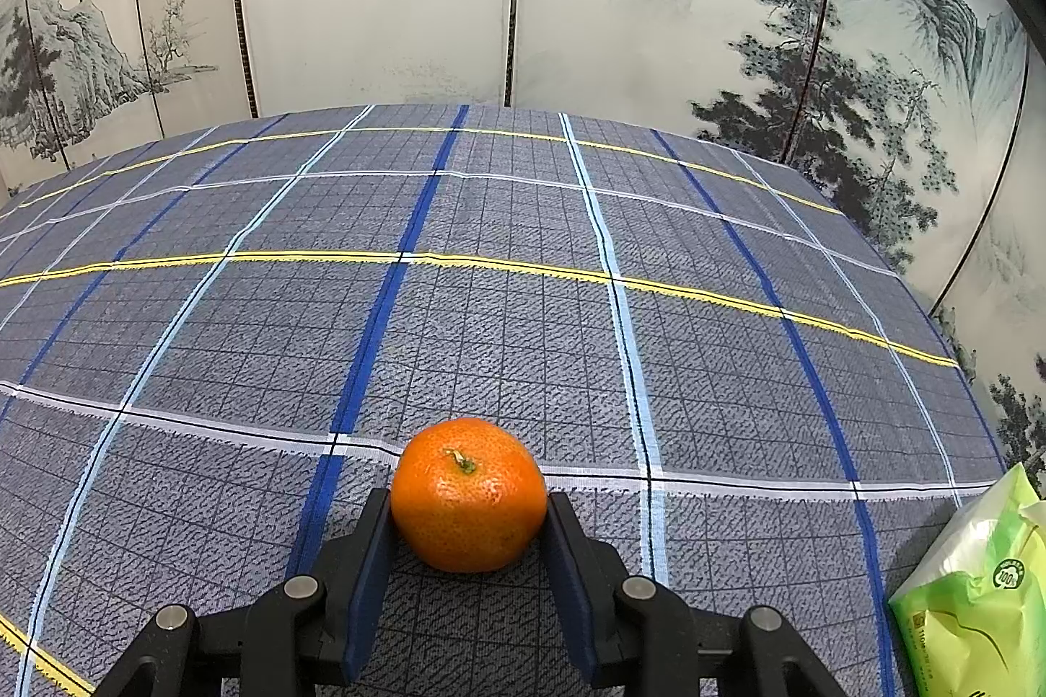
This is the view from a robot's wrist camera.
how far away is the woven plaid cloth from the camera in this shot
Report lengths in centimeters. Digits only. 18.6
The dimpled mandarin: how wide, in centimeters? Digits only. 3.8
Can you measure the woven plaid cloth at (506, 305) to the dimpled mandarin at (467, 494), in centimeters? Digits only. 10.7
